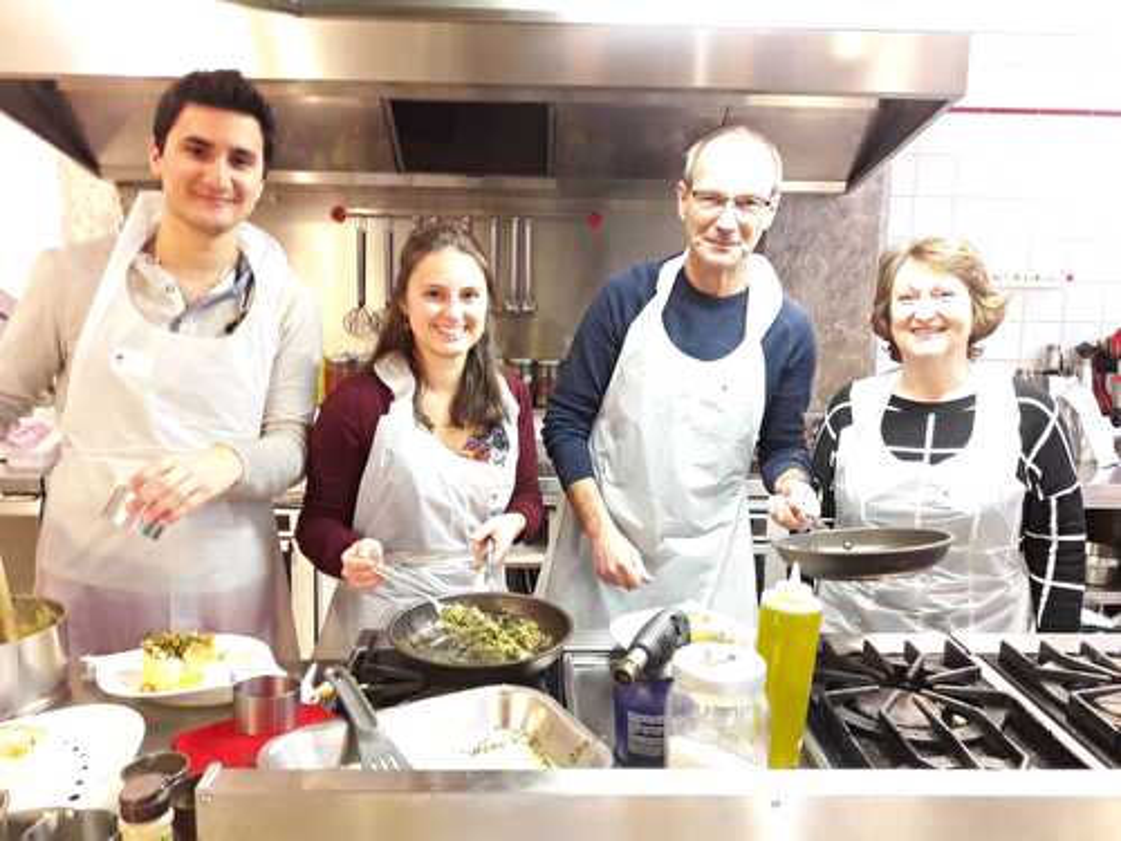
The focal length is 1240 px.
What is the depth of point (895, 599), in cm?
228.4
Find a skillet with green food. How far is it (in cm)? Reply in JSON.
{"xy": [480, 638], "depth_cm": 179.2}
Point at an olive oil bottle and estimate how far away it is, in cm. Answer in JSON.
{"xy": [788, 662], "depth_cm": 156.3}
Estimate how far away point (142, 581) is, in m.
2.27
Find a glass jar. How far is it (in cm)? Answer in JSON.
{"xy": [718, 707], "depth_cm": 144.3}
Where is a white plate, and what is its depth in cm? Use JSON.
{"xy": [196, 696], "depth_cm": 174.6}
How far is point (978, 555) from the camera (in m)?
2.33
